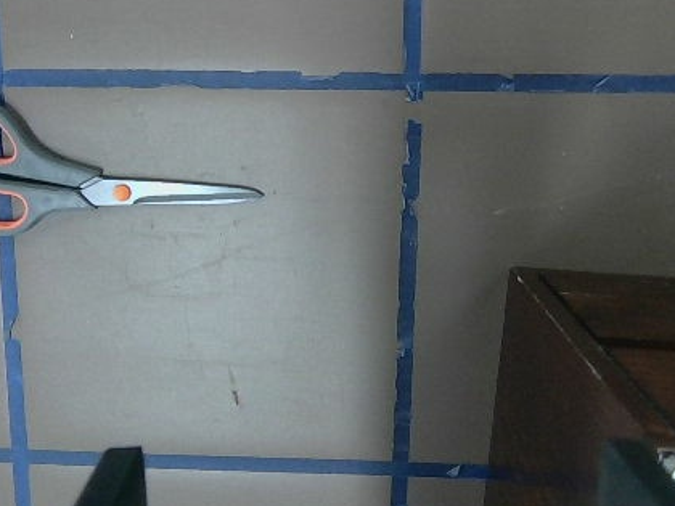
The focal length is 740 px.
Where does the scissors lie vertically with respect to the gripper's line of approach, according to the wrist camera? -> The up/down move of the end effector in its own frame that lines it up with the scissors is 1.4 in up.
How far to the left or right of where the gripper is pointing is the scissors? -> The arm's lateral step to align the jaws with the scissors is 6.7 in left.
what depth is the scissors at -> Looking through the camera, the scissors is about 17.3 in away.
